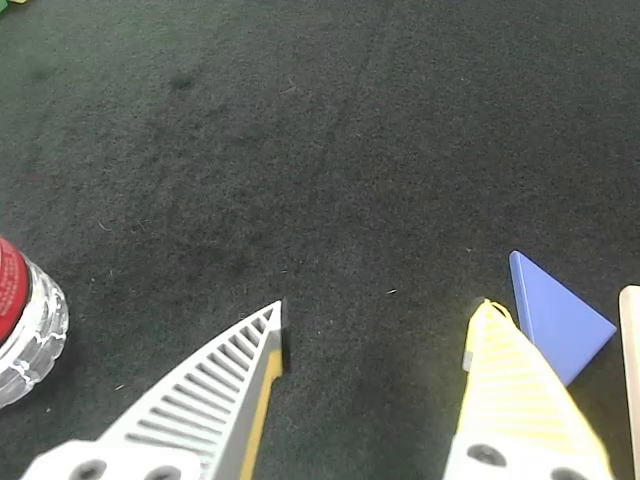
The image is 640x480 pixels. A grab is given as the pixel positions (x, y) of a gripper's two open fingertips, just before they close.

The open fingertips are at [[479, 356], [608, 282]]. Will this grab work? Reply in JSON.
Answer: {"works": true}

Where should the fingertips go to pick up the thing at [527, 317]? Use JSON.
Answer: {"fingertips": [[495, 349], [576, 279]]}

